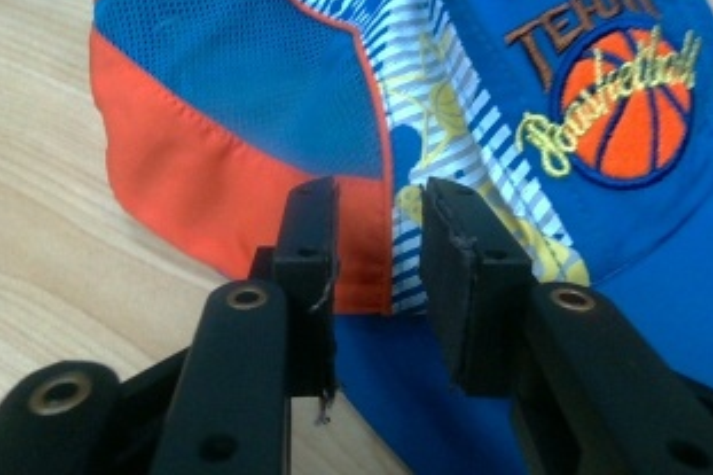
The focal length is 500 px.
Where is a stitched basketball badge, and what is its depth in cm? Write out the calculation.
Pixel: (622, 95)
Edge pixels: (594, 180), (622, 20)
Apparent size = sqrt((622 - 594)**2 + (180 - 20)**2) = 162 px
Physical size ~ 3.3 cm
Distance from the camera = focal length * physical size / apparent size = 500 * 3.3 / 162 = 10.2 cm
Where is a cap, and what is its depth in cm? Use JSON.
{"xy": [386, 56], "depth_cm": 12.2}
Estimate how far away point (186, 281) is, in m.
0.143
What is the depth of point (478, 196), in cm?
10.6
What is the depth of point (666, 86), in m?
0.104
